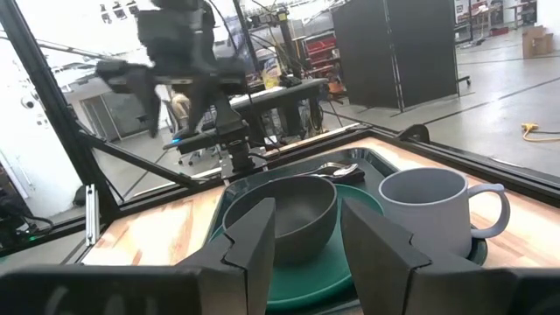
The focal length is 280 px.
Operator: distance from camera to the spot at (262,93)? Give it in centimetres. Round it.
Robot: 137
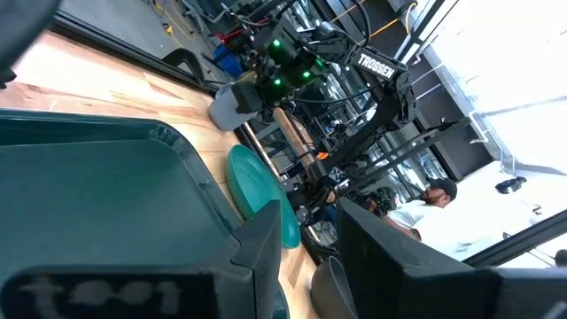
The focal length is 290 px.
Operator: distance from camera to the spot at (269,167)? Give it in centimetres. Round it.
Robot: 92
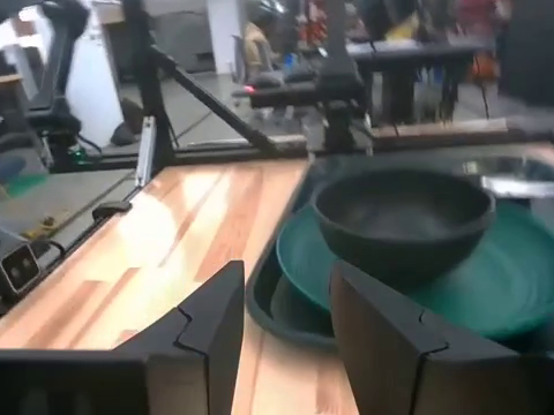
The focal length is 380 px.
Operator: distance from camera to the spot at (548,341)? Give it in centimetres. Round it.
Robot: 29
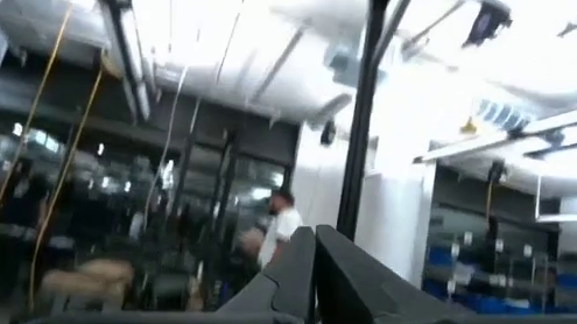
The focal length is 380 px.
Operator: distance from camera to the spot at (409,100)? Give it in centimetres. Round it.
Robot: 365
